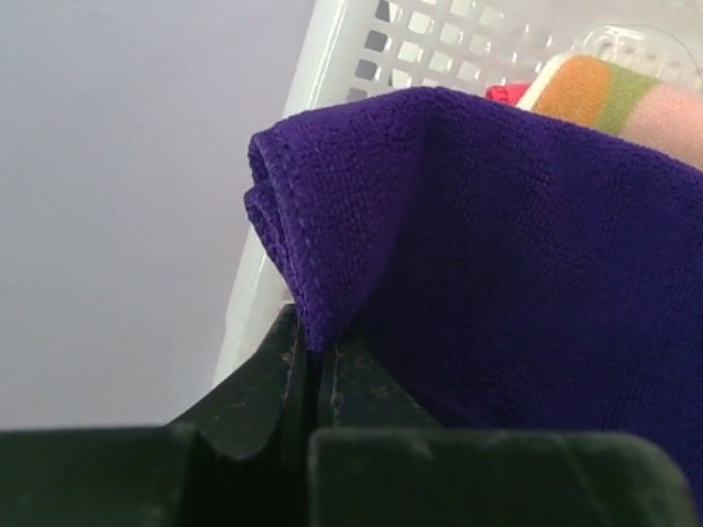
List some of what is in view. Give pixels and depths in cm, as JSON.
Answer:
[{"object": "purple towel", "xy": [556, 275], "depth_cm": 14.5}, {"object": "orange towel", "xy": [687, 122], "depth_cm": 17.5}]

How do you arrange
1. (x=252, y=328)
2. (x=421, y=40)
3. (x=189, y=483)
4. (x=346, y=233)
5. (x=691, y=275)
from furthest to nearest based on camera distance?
(x=252, y=328) → (x=421, y=40) → (x=691, y=275) → (x=346, y=233) → (x=189, y=483)

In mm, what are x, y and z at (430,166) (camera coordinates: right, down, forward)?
(18, -22, 135)

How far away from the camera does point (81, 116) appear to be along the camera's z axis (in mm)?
240

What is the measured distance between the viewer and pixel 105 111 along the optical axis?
0.246 m

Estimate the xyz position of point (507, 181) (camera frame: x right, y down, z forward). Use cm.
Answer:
(3.7, -1.9, 13.9)

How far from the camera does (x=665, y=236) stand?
0.460 ft

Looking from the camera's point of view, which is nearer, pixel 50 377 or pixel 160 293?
pixel 50 377

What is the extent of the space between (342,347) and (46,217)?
17.0 cm

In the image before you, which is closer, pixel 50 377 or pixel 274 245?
pixel 274 245

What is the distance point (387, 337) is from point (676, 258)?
70 millimetres

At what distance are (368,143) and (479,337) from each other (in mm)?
56

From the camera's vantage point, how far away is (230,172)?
286 millimetres

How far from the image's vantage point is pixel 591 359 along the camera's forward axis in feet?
0.481

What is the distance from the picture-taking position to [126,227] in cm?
25.1

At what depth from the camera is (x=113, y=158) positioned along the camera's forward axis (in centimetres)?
24.8

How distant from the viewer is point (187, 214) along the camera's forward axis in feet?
0.888

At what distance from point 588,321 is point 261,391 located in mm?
91
